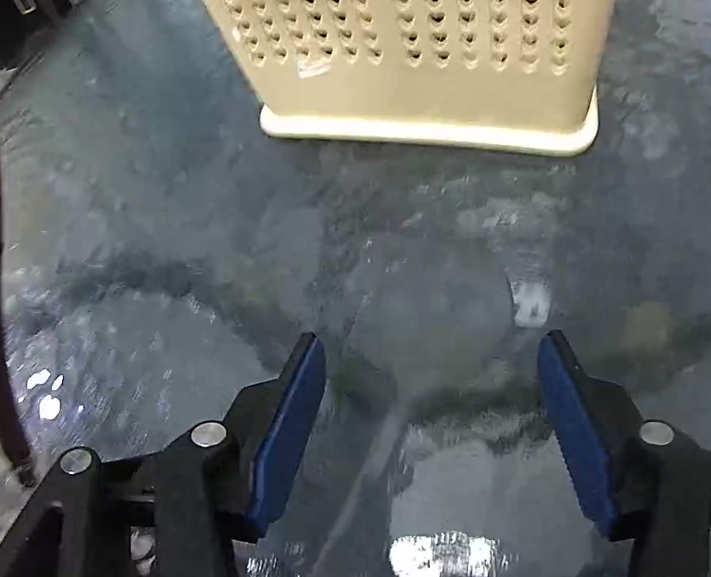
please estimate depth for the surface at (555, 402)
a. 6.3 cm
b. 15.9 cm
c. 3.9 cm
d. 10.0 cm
d
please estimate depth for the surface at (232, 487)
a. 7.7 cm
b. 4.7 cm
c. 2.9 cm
a
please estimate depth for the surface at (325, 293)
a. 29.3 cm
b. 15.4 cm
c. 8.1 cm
b
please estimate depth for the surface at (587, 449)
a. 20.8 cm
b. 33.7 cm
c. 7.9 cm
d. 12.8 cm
c
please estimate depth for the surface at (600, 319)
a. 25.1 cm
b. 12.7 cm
b
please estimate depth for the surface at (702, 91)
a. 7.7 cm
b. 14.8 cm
b
